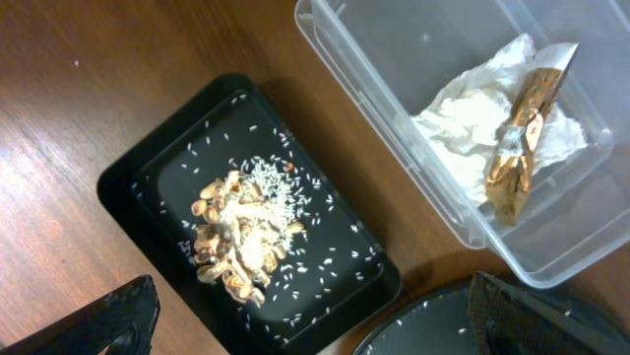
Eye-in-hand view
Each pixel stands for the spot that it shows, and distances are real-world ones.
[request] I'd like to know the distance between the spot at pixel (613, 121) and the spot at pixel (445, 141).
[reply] distance from the spot at pixel (613, 121) to the spot at pixel (445, 141) is roughly 18.7 cm
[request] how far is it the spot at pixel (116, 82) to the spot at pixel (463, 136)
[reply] Between the spot at pixel (116, 82) and the spot at pixel (463, 136), the distance is 35.5 cm.
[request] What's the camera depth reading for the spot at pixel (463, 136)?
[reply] The z-distance from the camera to the spot at pixel (463, 136) is 31.5 cm.
